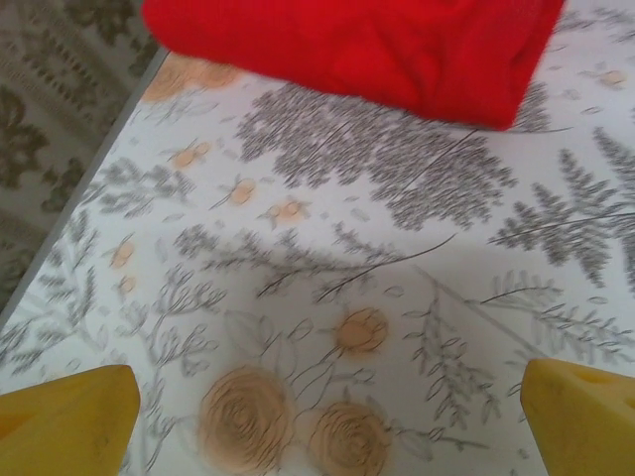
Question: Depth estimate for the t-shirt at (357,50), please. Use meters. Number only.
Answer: 0.179

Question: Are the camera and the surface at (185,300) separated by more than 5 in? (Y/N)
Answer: Y

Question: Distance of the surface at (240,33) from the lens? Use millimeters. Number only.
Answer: 203

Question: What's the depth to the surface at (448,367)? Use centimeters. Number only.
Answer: 13.9

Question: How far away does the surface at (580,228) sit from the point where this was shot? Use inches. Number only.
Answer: 5.8

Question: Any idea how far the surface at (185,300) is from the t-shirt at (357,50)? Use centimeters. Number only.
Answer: 14.1

